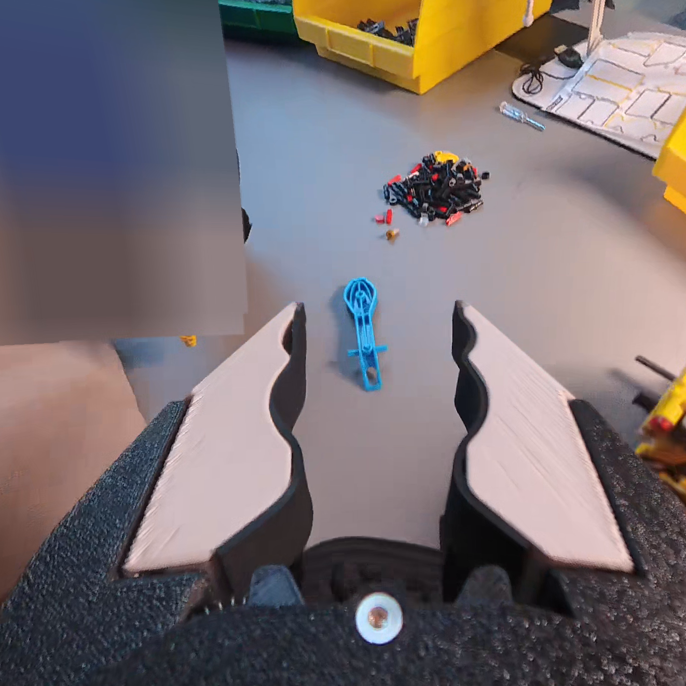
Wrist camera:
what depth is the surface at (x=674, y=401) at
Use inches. roughly 5.9 in
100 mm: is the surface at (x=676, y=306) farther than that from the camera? yes
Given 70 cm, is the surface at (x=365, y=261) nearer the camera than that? yes
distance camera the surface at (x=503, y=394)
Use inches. roughly 3.6 in
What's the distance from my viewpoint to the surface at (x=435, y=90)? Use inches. roughly 19.1 in
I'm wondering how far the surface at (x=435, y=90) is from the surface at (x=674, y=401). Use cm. roughly 46.3 cm
